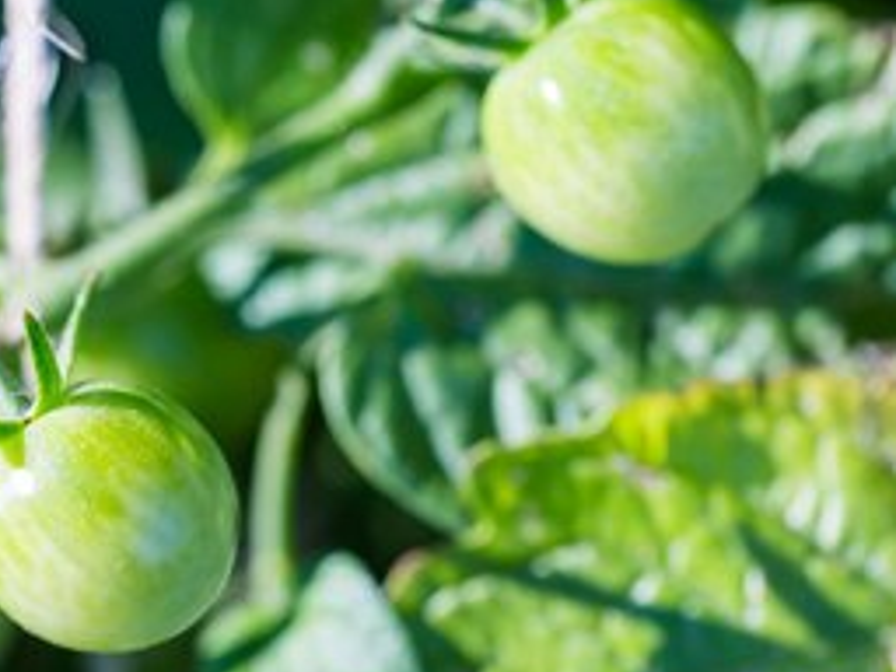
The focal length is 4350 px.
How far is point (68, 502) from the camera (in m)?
0.395
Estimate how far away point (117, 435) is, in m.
0.399
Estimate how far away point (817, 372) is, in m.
0.463
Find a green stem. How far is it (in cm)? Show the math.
Position in the image: (278, 491)
Edges: (264, 603), (292, 369)
Apparent size = √((292 - 264)² + (603 - 369)²) = 236 px
True size ≈ 2.6 cm
Distance = focal length × true size / apparent size = 4350 × 2.6 / 236 = 47.9 cm
